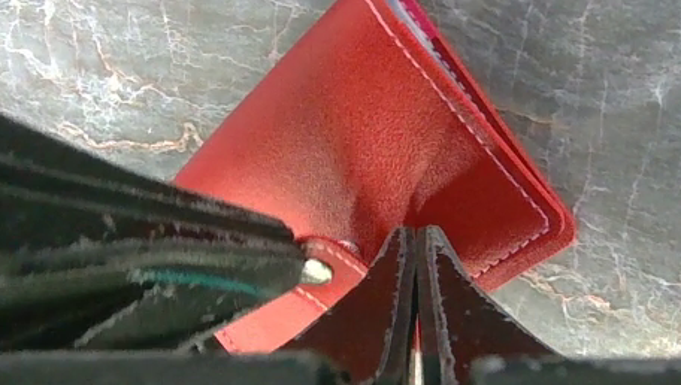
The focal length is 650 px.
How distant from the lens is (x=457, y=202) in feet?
0.48

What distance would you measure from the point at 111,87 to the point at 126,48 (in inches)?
0.64

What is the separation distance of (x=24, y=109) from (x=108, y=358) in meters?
0.24

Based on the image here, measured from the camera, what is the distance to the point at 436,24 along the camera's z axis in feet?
0.49

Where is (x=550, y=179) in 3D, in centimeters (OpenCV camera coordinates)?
(4.9, -0.3, 14.5)

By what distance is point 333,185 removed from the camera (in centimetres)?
16.0

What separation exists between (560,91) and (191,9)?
0.11m

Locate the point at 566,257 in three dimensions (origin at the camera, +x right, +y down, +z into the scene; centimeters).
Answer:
(5.4, 1.5, 14.8)

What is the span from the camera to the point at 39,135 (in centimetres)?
10.8

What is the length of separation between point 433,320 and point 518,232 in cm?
5.9

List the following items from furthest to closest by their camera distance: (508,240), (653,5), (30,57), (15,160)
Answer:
1. (30,57)
2. (508,240)
3. (653,5)
4. (15,160)

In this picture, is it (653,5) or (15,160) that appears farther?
(653,5)

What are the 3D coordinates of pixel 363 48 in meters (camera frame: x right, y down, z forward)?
(0.006, -0.033, 0.148)

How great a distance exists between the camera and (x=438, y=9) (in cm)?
14.9

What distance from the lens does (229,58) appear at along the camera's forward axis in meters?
0.19

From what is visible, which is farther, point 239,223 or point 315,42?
point 315,42

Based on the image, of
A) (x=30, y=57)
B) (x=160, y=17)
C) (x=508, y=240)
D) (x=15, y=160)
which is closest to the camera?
(x=15, y=160)

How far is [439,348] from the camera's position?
80 mm

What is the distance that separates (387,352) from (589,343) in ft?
0.30

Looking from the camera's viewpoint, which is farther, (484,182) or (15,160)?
(484,182)

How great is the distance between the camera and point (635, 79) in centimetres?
12.9

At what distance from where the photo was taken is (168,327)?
0.421ft

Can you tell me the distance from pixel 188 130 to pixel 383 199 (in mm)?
79
